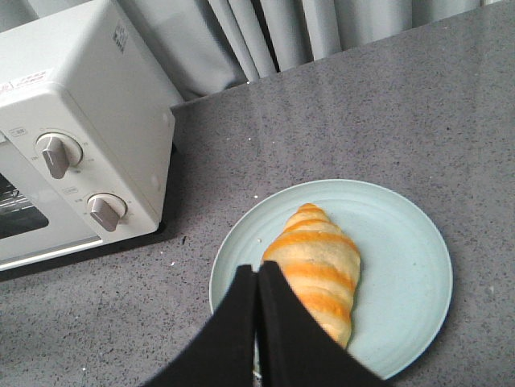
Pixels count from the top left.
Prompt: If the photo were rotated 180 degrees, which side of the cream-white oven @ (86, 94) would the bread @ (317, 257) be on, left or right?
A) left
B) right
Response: A) left

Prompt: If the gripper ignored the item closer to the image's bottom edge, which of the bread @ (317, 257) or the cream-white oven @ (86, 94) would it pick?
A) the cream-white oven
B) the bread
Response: A) the cream-white oven

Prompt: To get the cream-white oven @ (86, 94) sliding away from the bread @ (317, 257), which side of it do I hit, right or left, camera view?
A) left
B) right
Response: B) right

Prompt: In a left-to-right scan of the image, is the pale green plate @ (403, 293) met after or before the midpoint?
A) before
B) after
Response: B) after

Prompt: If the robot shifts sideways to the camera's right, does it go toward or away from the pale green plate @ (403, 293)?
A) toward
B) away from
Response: A) toward

